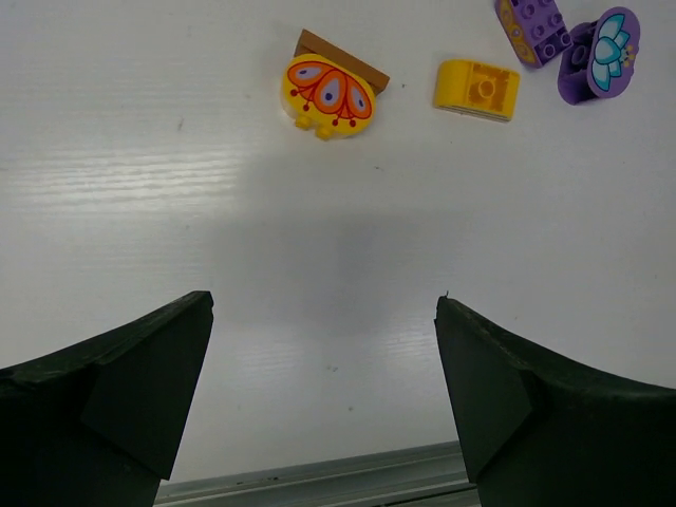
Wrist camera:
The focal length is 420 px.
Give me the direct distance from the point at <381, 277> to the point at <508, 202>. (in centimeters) My estimate is 12.1 cm.
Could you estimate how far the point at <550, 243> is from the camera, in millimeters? Somewhere near 352 mm.
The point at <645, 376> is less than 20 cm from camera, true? no
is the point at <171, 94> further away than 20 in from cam no
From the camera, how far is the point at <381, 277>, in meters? Approximately 0.327 m.
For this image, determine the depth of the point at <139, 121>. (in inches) It's 10.8 in away.
